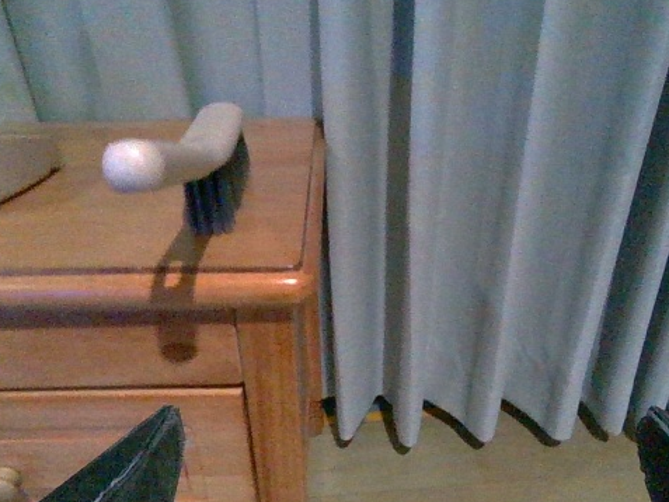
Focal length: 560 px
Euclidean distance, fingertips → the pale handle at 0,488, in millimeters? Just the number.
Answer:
435
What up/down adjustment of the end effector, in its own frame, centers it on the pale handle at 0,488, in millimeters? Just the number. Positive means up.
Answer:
-258
